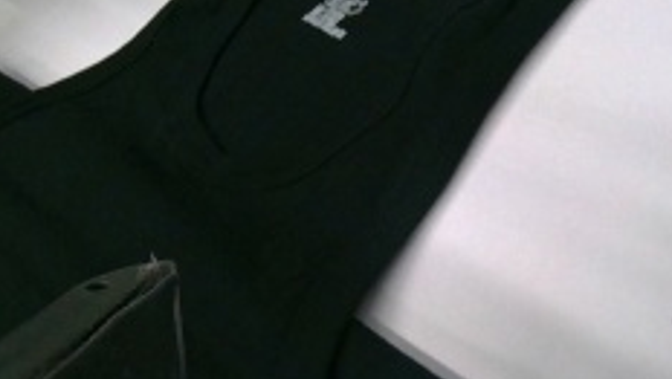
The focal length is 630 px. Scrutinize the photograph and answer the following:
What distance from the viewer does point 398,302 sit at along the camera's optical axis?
21.1cm

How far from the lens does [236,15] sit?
327 mm

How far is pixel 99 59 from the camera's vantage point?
1.196 ft

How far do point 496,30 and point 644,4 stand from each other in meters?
0.056

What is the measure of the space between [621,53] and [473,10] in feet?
0.211

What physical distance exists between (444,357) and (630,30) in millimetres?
139

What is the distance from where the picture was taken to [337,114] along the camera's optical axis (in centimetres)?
26.2

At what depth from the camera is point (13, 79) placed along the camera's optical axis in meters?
0.377

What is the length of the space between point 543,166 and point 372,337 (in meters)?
0.083

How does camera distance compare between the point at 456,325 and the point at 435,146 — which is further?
the point at 435,146

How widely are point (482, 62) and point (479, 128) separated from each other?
29mm

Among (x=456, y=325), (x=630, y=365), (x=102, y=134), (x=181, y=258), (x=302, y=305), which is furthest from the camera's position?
(x=102, y=134)

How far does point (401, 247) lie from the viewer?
220 mm

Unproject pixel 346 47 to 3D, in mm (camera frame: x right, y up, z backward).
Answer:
(6, 61, -281)

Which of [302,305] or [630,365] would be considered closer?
[630,365]

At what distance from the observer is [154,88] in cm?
32.4

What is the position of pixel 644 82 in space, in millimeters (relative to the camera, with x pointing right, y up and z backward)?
(109, 38, -212)

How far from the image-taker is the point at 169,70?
0.327 meters

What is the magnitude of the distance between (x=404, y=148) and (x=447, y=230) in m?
0.038

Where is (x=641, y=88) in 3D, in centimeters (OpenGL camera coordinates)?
(10.7, 3.6, -21.1)

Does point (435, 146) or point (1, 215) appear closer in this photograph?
point (435, 146)

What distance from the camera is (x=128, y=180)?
29.6 centimetres

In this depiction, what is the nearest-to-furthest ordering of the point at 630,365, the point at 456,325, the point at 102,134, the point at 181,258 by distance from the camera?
the point at 630,365 < the point at 456,325 < the point at 181,258 < the point at 102,134
